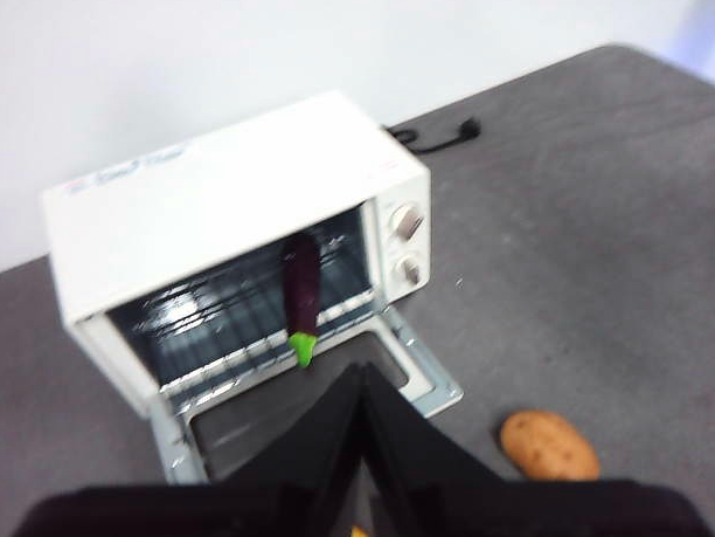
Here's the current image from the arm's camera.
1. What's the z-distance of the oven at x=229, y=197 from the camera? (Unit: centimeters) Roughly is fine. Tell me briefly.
About 53 cm.
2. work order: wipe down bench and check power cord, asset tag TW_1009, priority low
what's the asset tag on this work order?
the asset tag is TW_1009.
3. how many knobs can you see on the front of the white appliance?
there are two knobs on the front.
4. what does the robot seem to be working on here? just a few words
moving an eggplant in or out of a toaster oven
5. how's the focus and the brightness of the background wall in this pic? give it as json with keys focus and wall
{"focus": "soft, a bit blurry", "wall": "bright, nearly washed out"}
